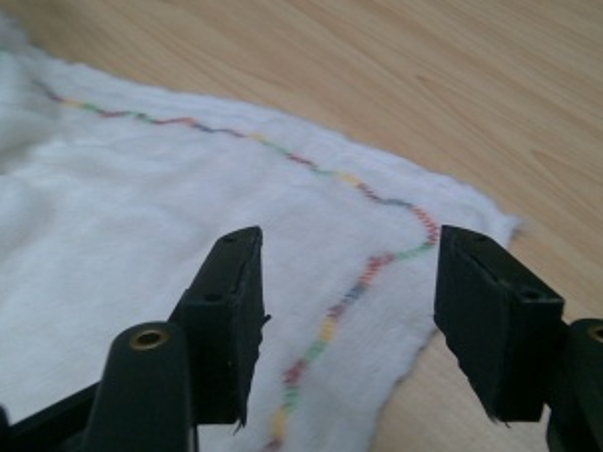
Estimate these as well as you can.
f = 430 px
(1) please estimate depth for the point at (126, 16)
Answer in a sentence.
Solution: The distance from the camera to the point at (126, 16) is 27.2 cm.
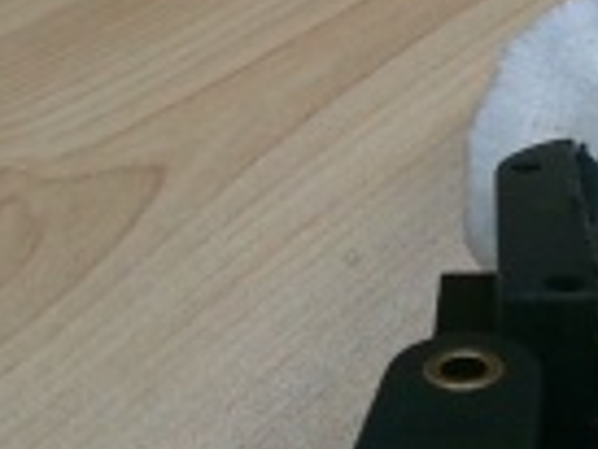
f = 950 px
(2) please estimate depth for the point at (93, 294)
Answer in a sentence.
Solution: The distance from the camera to the point at (93, 294) is 15.2 cm.
